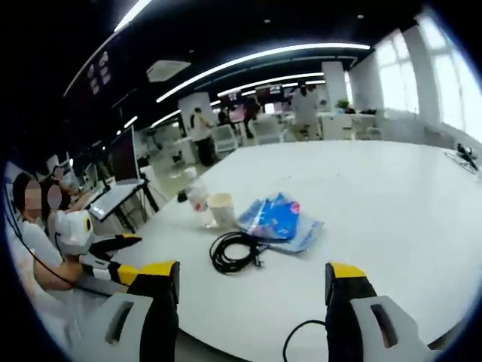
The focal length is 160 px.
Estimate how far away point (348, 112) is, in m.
2.658
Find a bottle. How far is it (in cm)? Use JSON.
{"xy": [196, 191], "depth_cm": 40.0}
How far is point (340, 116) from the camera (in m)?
2.539
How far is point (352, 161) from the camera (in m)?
0.628
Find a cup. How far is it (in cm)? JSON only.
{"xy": [220, 203], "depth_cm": 41.2}
